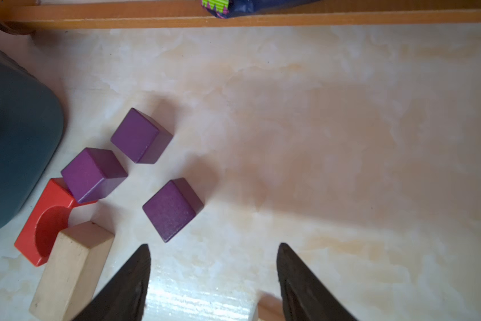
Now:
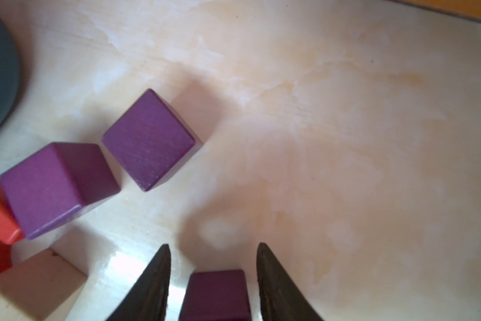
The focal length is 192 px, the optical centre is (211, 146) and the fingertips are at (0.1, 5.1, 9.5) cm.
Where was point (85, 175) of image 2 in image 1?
[105, 164]
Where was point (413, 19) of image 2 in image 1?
[289, 32]
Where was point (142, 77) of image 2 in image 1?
[132, 104]
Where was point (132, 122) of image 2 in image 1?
[125, 128]
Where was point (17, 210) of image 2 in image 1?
[72, 188]
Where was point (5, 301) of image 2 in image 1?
[70, 239]
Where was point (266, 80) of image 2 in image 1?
[205, 89]
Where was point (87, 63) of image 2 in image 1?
[100, 103]
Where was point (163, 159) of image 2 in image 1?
[143, 143]
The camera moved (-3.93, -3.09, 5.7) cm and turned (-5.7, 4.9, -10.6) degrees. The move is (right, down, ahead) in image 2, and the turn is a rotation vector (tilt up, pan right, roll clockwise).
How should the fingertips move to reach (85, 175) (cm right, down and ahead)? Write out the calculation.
Same point in image 1: (105, 164)
Lens distortion: small
Without the rotation = (105, 164) rotated by (5.7, -4.9, 10.6) degrees = (83, 123)
Shift in y = 123 − 175 = -52 px
Pixels from centre = 123 − 146 = -23 px
Depth = (focal length × move down − pixels from centre × move ahead) ÷ shift = (192 × (-3.09) − (-23) × 5.7) ÷ (-52) = (-593.28 − (-131.1)) ÷ (-52) = -462.18 ÷ (-52) = 8.9 cm
Right of the camera = (x − centre x) × depth ÷ focal length = (85 − 211) × 8.9 ÷ 192 = -5.8 cm
Down from the camera = (y − centre y) × depth ÷ focal length = (175 − 146) × 8.9 ÷ 192 = 1.3 cm
Offset = (right, down, depth) − fingertips = (-5.8, 1.3, 8.9) − (0.1, 5.1, 9.5) = (-5.9, -3.8, -0.6) cm
Between the fingers? no
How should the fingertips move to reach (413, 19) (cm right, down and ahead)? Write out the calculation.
Same point in image 1: (289, 32)
Lens distortion: small
Without the rotation = (289, 32) rotated by (5.7, -4.9, 10.6) degrees = (296, 25)
Shift in x = 296 − 413 = -117 px
Pixels from centre = 296 − 211 = 85 px
Depth = (focal length × move right − pixels from centre × move ahead) ÷ shift = (192 × (-3.93) − 85 × 5.7) ÷ (-117) = (-754.56 − 484.5) ÷ (-117) = -1239.06 ÷ (-117) = 10.6 cm
Right of the camera ≈ 11.2 cm
Down from the camera ≈ -6.5 cm
Offset = (right, down, depth) − fingertips = (11.2, -6.5, 10.6) − (0.1, 5.1, 9.5) = (11.1, -11.6, 1.1) cm
Between the fingers? no
